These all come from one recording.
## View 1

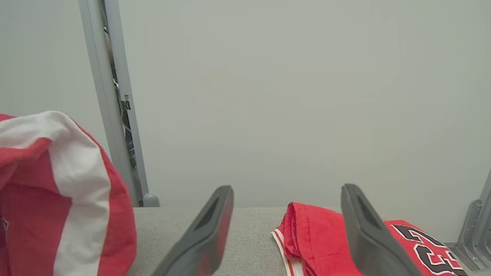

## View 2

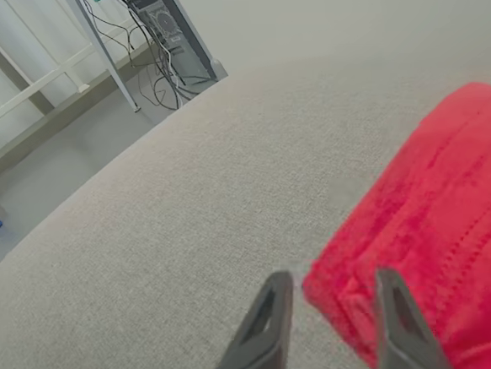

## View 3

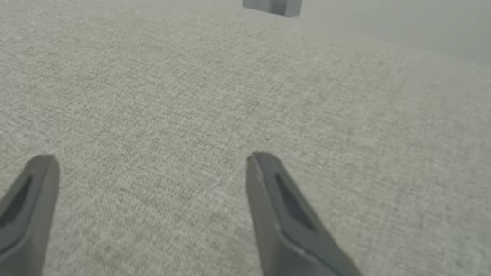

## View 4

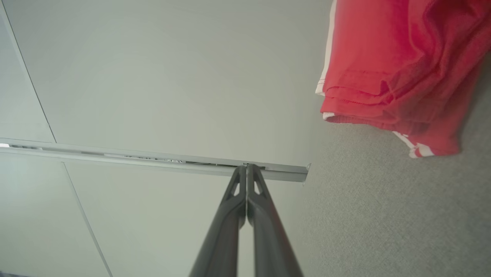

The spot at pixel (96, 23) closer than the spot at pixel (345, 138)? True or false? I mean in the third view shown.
False.
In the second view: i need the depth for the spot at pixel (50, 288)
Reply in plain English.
Along the camera's viewing axis, the spot at pixel (50, 288) is 36.8 cm out.
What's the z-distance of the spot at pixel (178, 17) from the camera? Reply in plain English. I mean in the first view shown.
The camera sees the spot at pixel (178, 17) at a depth of 64.5 cm.
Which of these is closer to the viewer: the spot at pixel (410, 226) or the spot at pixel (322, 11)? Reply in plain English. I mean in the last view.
Weighing the spot at pixel (410, 226) against the spot at pixel (322, 11) for camera distance, the nearer is the spot at pixel (410, 226).
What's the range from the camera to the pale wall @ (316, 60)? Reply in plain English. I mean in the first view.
The distance from the camera to the pale wall @ (316, 60) comes out to 64.2 cm.
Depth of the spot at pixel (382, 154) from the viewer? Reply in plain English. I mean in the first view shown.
The spot at pixel (382, 154) has a depth from the camera of 68.8 cm.
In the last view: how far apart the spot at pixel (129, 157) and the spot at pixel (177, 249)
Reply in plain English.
Going straight from the spot at pixel (129, 157) to the spot at pixel (177, 249) covers 54.4 cm.
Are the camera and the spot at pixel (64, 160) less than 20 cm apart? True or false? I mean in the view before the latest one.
True.
